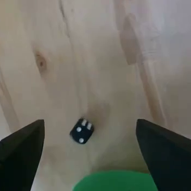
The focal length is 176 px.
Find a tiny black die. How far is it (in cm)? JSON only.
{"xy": [82, 130], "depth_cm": 12.4}
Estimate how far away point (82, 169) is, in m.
0.141
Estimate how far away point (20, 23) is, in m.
0.129
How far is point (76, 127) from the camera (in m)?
0.125
